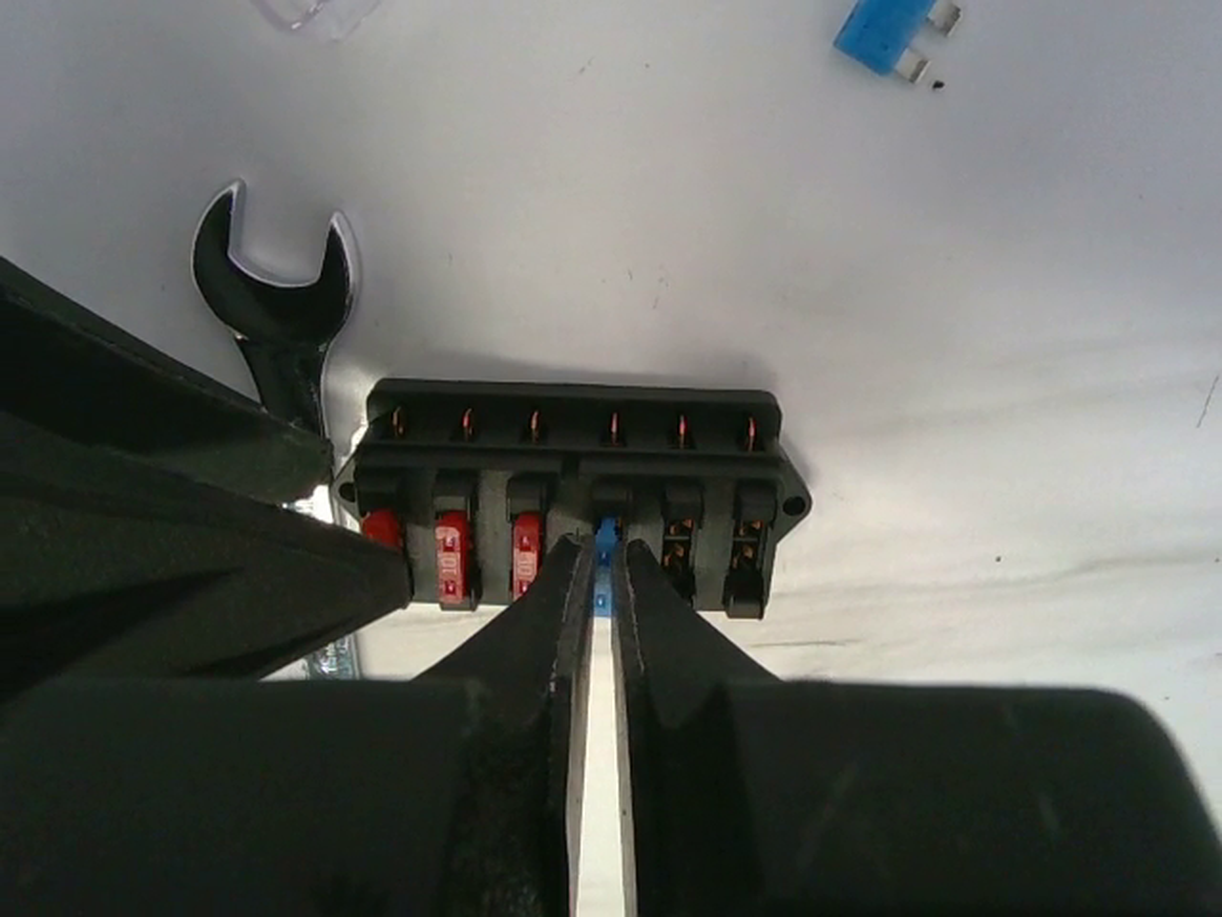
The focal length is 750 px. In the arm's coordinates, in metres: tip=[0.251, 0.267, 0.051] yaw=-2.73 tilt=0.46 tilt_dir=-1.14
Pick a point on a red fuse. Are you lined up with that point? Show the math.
Red fuse: at (455, 545)
Spot straight below the gripper: (591, 521)
Offset right in the image ≈ -0.028 m
Offset up in the image ≈ -0.002 m
Image right, in the arm's axes = (cos(yaw), sin(yaw)) = (cos(-2.73), sin(-2.73)) = (-0.916, -0.400)
Image up, in the arm's axes = (-sin(yaw), cos(yaw)) = (0.400, -0.916)
Move = offset right × image right + offset up × image up = -0.028 × (-0.916, -0.400) + (-0.002) × (0.400, -0.916) = (0.025, 0.013) m
Target = tip + move = (0.251, 0.267) + (0.025, 0.013) = (0.276, 0.280) m
Distance to move = √(0.025² + 0.013²) = 0.028 m
Lined up (within 0.02 m)? 0.028 ≥ 0.02, so no
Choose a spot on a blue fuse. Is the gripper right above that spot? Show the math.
Blue fuse: at (881, 29)
Spot straight below the gripper: (591, 521)
Offset right in the image ≈ 0.056 m
Offset up in the image ≈ 0.094 m
Image right, in the arm's axes = (cos(yaw), sin(yaw)) = (cos(-2.73), sin(-2.73)) = (-0.916, -0.400)
Image up, in the arm's axes = (-sin(yaw), cos(yaw)) = (0.400, -0.916)
Move = offset right × image right + offset up × image up = 0.056 × (-0.916, -0.400) + 0.094 × (0.400, -0.916) = (-0.014, -0.109) m
Target = tip + move = (0.251, 0.267) + (-0.014, -0.109) = (0.237, 0.158) m
Distance to move = √((-0.014)² + (-0.109)²) = 0.110 m
Lined up (within 0.02 m)? 0.110 ≥ 0.02, so no
